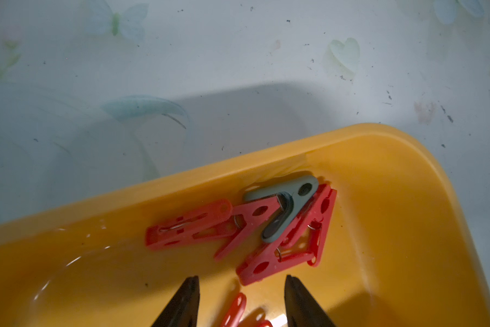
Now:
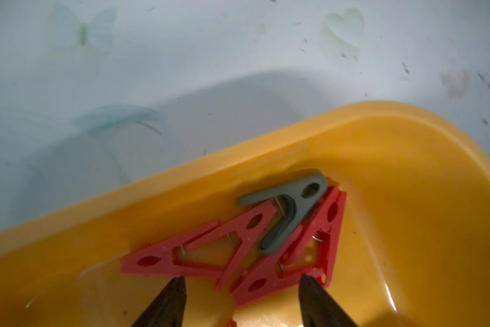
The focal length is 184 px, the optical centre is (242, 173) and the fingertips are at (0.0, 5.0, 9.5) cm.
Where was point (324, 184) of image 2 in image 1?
[316, 184]
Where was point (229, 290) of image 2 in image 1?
[237, 271]
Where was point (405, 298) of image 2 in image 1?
[378, 281]
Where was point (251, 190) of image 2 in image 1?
[257, 187]
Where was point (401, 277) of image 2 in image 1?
[375, 264]
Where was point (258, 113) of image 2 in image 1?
[270, 119]
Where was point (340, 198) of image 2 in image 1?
[331, 194]
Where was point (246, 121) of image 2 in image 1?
[259, 125]
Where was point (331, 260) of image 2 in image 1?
[321, 246]
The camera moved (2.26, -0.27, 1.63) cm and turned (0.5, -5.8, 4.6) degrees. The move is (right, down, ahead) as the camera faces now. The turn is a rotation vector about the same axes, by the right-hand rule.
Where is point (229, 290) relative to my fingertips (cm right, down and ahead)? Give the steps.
Match in image 1: (237, 271)
Lens distortion: small
Without the rotation = (237, 271) rotated by (-0.5, 5.8, -4.6) degrees = (264, 273)
Shift in x = 264 - 229 = 35 px
Pixels from centre = 264 - 242 = 22 px
Depth = (focal length * move right - pixels from centre * move ahead) / shift = (184 * 2.26 - 22 * 1.63) / 35 = (415.84 - 35.86) / 35 = 379.98 / 35 = 10.9 cm
Right of the camera ≈ -0.7 cm
Down from the camera ≈ 6.5 cm
From the fingertips = (right, down, depth) - fingertips = (-0.7, 6.5, 10.9) - (0.0, 5.0, 9.5) = (-0.7, 1.5, 1.4) cm
Between the fingers? no
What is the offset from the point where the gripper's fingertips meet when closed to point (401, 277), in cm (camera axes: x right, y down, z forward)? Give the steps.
Match in image 1: (375, 264)
Lens distortion: small
Without the rotation = (375, 264) rotated by (-0.5, 5.8, -4.6) degrees = (414, 261)
Shift in y = 261 - 277 = -16 px
Pixels from centre = 261 - 173 = 88 px
Depth = (focal length * move down - pixels from centre * move ahead) / shift = (184 * (-0.27) - 88 * 1.63) / (-16) = (-49.68 - 143.44) / (-16) = -193.12 / (-16) = 12.1 cm
Right of the camera ≈ 10.6 cm
Down from the camera ≈ 6.4 cm
From the fingertips = (right, down, depth) - fingertips = (10.6, 6.4, 12.1) - (0.0, 5.0, 9.5) = (10.6, 1.4, 2.6) cm
Between the fingers? no
